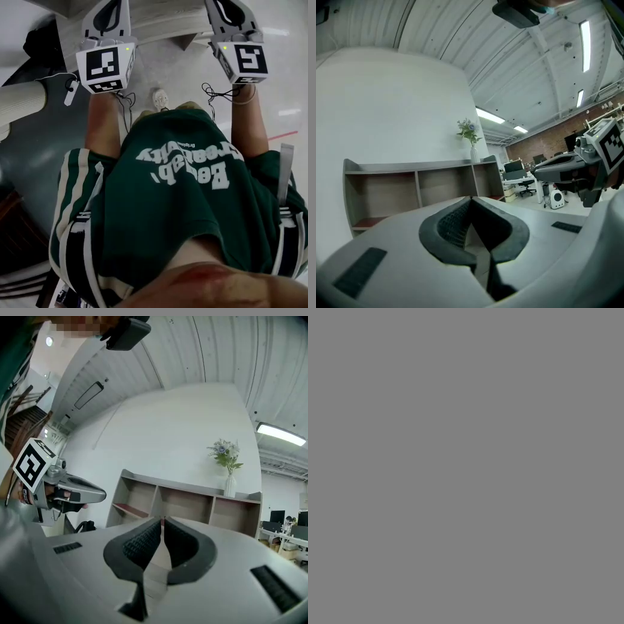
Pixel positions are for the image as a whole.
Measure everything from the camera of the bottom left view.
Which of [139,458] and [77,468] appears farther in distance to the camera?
[77,468]

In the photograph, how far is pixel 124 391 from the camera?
1462 mm

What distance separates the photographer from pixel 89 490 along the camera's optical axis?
6.53 inches

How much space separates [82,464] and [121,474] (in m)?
1.208

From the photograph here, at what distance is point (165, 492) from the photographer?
62.8cm

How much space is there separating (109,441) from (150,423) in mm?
640

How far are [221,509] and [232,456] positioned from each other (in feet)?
1.046

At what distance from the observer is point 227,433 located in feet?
1.897

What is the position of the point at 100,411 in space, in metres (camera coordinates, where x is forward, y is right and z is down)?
(2.013, -1.438, -1.515)

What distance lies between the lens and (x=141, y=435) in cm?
93.7

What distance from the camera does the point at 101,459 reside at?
1.119 meters

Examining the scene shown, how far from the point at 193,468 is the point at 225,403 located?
0.846 m

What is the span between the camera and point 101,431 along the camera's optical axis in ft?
4.764

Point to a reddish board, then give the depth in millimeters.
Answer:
(127,509), 599 millimeters

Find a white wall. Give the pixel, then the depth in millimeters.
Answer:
[167,437], 786 millimeters

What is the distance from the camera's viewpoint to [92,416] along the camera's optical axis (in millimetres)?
2237

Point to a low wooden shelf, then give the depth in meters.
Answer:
[197,493], 0.432 meters

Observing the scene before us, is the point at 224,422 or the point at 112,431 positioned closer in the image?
the point at 224,422

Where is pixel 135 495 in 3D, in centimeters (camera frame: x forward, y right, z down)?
(69.4, -14.8, 19.8)

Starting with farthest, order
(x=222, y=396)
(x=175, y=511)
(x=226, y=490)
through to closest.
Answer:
(x=222, y=396) > (x=175, y=511) > (x=226, y=490)
